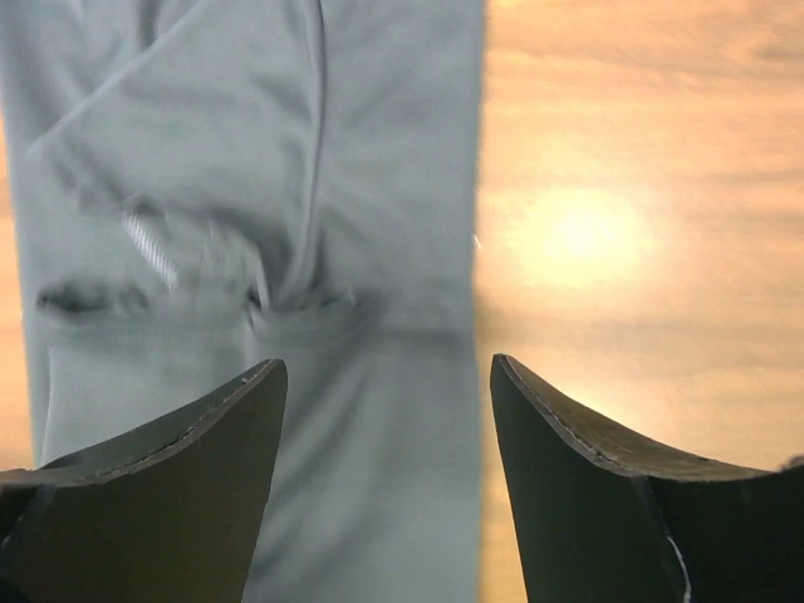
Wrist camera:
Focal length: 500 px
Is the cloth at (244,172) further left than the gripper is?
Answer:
Yes
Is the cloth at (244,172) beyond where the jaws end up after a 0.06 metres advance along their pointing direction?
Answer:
Yes
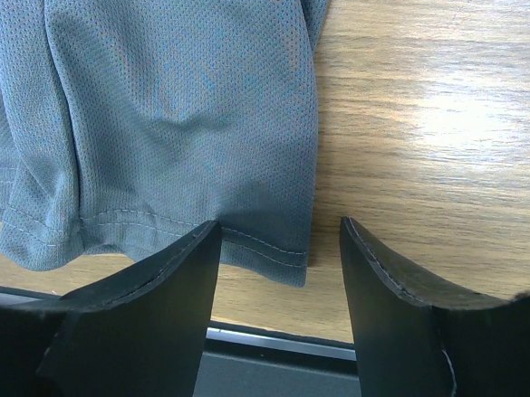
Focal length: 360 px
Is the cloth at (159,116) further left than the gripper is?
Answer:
Yes
